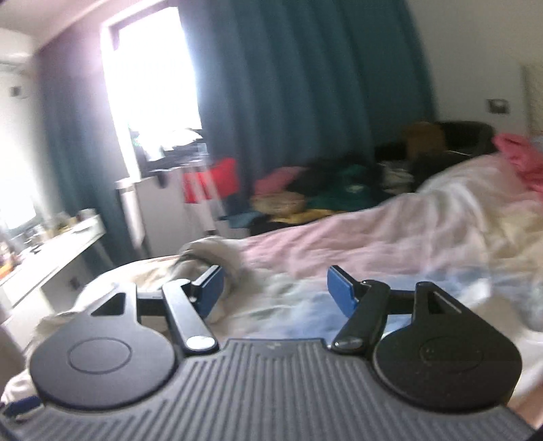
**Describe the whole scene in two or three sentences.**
Two dark gripper fingers are in the foreground of a blurry indoor room that looks like a bedroom. Behind them is a broad surface covered in rumpled pale pink and bluish fabric, with a pile of colorful items further back. A bright window with dark blue-green curtains is at the back, and a white surface with small items on it is at the left.

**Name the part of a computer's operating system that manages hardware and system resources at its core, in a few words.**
The kernel

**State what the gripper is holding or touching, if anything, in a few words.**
Nothing visible; it appears empty.

**The point at (128, 78) is how far from the camera? Reply in plain English.**
The point at (128, 78) appears at a camera distance of 1.57 m.

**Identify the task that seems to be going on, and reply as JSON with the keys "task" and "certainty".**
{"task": "unclear; possibly tidying or making a bed", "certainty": "low"}

